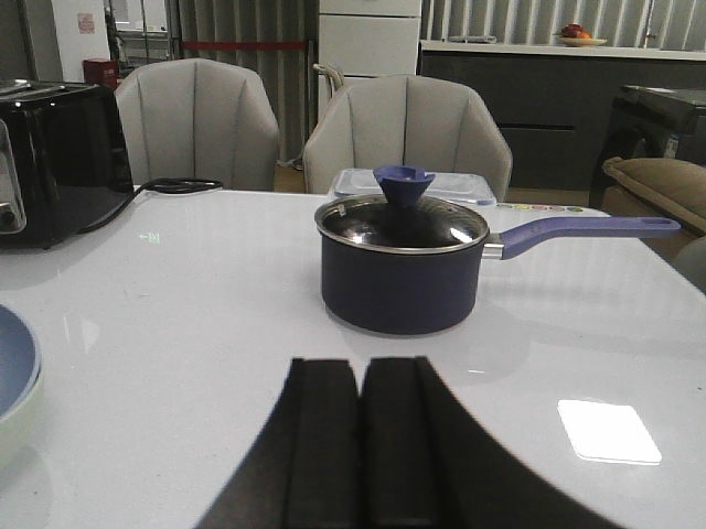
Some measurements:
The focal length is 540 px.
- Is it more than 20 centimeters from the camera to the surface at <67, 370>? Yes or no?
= Yes
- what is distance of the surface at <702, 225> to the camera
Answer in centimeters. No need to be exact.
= 125
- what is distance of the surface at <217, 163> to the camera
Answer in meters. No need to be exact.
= 1.58
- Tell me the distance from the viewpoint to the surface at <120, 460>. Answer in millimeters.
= 356
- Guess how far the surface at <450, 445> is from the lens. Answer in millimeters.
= 84
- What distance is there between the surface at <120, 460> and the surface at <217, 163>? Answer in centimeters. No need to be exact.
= 131
